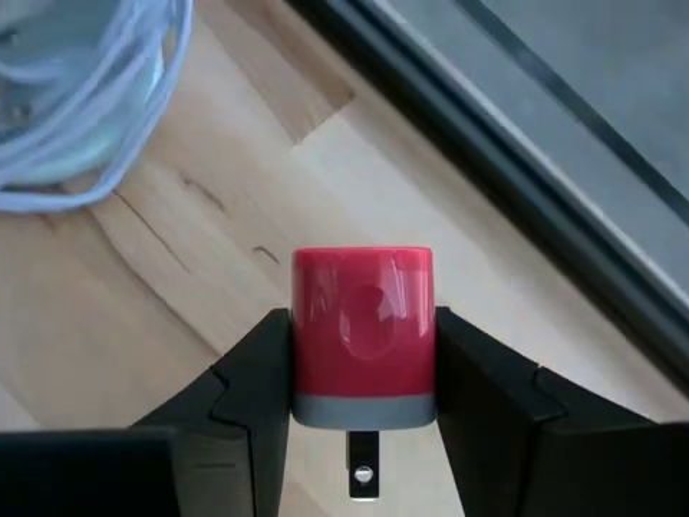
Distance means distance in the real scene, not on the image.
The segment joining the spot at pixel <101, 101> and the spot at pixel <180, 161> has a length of 4 cm.
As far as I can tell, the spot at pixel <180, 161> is 18 cm from the camera.
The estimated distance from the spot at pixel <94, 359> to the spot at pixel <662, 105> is 139 cm.
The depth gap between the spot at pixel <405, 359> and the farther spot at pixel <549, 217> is 10 cm.
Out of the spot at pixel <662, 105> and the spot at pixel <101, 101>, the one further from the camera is the spot at pixel <662, 105>.
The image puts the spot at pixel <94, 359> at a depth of 15 cm.
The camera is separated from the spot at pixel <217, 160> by 18 cm.
